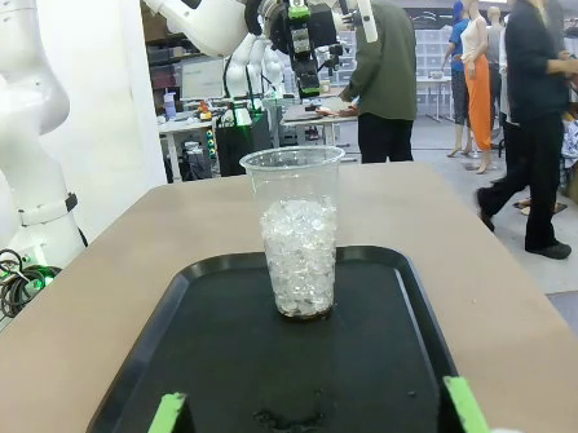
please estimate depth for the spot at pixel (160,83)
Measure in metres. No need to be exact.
4.6 m.
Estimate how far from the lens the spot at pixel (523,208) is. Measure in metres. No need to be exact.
3.0 m.
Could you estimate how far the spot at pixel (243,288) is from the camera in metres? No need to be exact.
0.5 m.
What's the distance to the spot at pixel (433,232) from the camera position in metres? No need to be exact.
0.6 m.
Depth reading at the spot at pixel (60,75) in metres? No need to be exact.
1.8 m.
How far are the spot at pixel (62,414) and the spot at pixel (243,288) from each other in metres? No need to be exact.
0.2 m.
